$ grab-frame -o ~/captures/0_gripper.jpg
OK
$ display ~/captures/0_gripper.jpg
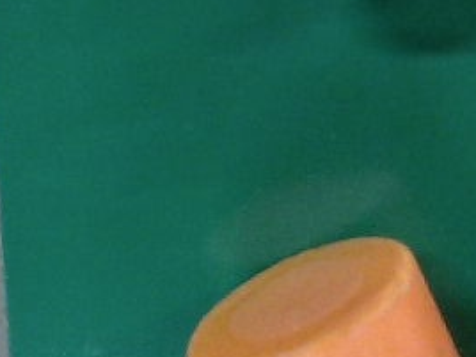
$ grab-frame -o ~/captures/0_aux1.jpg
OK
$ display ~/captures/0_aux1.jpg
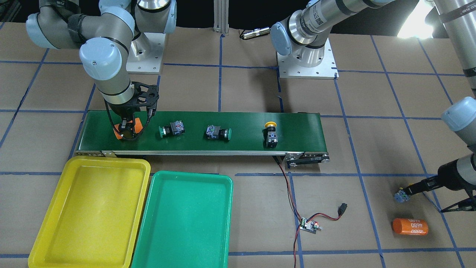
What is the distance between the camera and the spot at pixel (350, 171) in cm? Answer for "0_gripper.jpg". It's roughly 16.3cm from the lens.
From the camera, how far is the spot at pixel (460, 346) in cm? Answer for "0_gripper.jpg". 17.1cm.
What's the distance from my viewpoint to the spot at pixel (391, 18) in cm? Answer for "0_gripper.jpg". I'd say 15.2cm.
